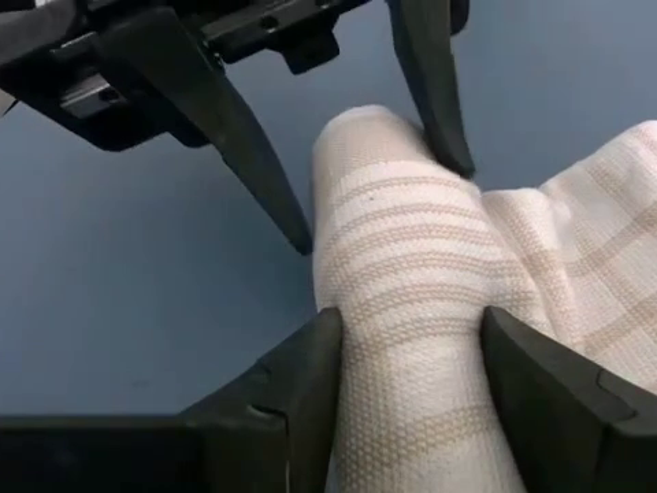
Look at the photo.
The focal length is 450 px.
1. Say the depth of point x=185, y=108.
12.3 cm
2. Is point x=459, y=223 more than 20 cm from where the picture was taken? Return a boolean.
false
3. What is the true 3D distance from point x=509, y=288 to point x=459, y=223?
2.0 cm
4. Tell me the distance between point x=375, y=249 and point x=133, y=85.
9.0 cm
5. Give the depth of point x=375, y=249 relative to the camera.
10.6 cm
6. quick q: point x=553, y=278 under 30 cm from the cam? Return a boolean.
true
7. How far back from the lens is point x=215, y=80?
12.2 cm
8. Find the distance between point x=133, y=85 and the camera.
13.8 cm
